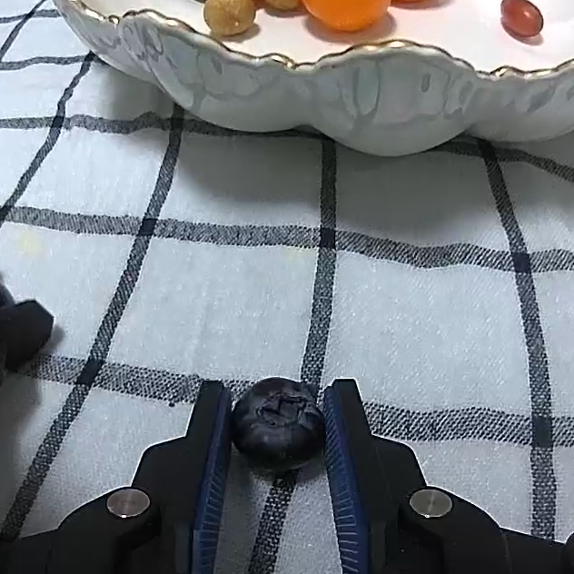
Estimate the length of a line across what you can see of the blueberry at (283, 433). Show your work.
Physical size ≈ 2.1 cm
Edges: (251, 388), (305, 464)
Size in pixels = √((305 − 251)² + (464 − 388)²) = 93 px
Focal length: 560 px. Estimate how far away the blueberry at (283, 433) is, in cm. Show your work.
Distance = focal length × physical size ÷ size in pixels = 560 × 2.1 ÷ 93 = 12.6 cm
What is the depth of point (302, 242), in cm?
17.2
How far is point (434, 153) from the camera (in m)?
0.194
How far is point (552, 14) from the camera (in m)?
0.242
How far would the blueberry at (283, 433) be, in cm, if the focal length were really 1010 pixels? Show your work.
Distance = focal length × physical size ÷ size in pixels = 1010 × 2.1 ÷ 93 = 22.8 cm
